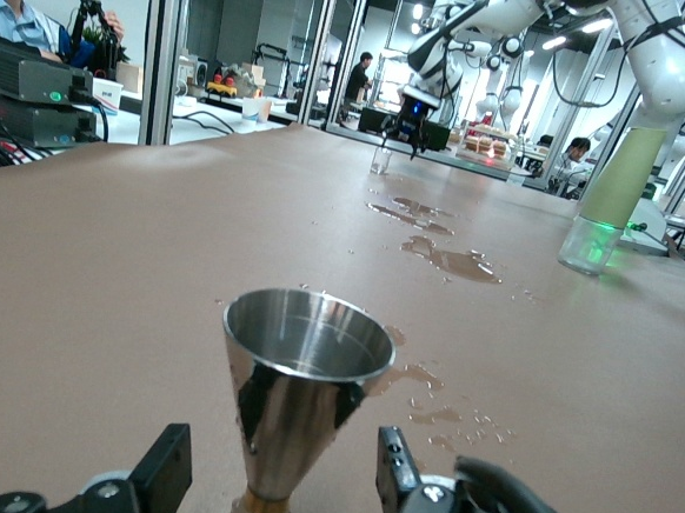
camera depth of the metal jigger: 14.5 centimetres.
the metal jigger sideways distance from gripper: Right 0.9 centimetres.
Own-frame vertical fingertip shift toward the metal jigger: Up.
